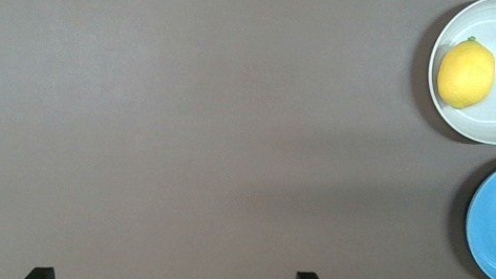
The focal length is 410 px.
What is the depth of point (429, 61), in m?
0.559
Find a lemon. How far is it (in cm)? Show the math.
Location: (467, 72)
Endpoints: (445, 54), (487, 96)
Apparent size = sqrt((487 - 445)**2 + (96 - 54)**2) = 59 px
Physical size ~ 7.2 cm
Depth = focal length * physical size / apparent size = 410 * 7.2 / 59 = 50.0 cm
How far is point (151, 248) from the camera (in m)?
0.599
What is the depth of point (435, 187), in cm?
57.8
